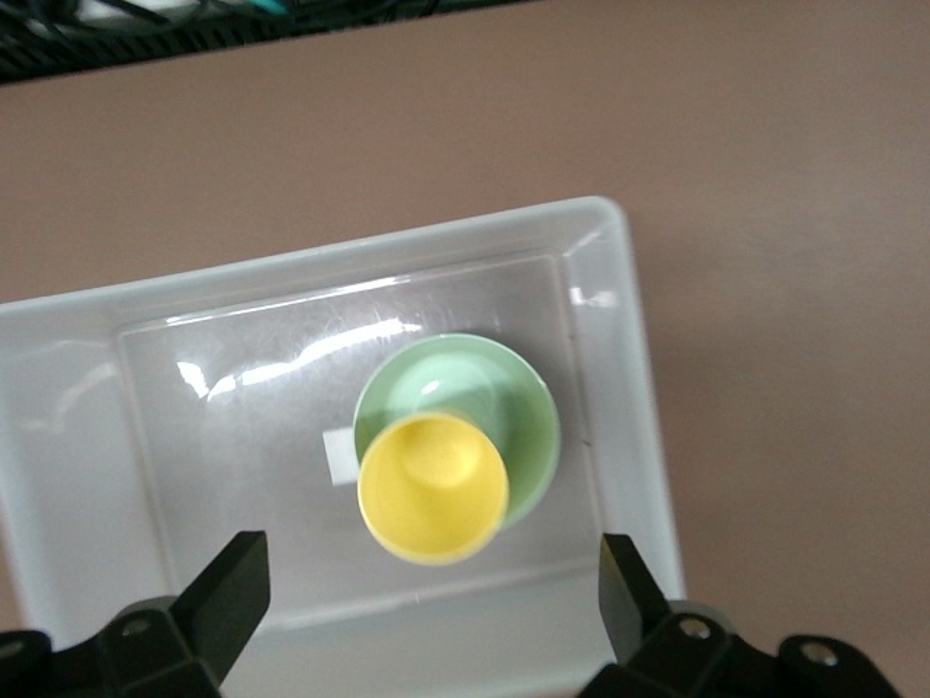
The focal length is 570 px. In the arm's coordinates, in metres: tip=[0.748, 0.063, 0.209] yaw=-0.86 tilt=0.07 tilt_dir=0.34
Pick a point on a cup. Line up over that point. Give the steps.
Cup: at (432, 489)
Where the gripper would land: (446, 447)
Error right in the image ≈ -0.009 m
Error up in the image ≈ -0.025 m
Image right, in the arm's axes = (cos(yaw), sin(yaw)) = (cos(-0.86), sin(-0.86)) = (0.652, -0.758)
Image up, in the arm's axes = (-sin(yaw), cos(yaw)) = (0.758, 0.652)
Move = error right · image right + error up · image up = -0.009 · (0.652, -0.758) + (-0.025) · (0.758, 0.652) = (-0.025, -0.009) m
Target = tip + move = (0.748, 0.063) + (-0.025, -0.009) = (0.723, 0.054) m
Length of the move = √((-0.025)² + (-0.009)²) = 0.027 m
Lined up to begin with (within 0.02 m)? 0.027 ≥ 0.02, so no
